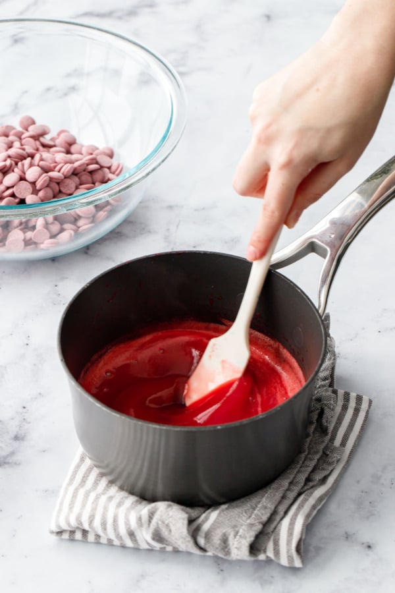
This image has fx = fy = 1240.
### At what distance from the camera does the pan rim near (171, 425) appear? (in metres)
Roughly 0.757 m from the viewpoint.

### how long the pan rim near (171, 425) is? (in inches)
6.4 in, roughly.

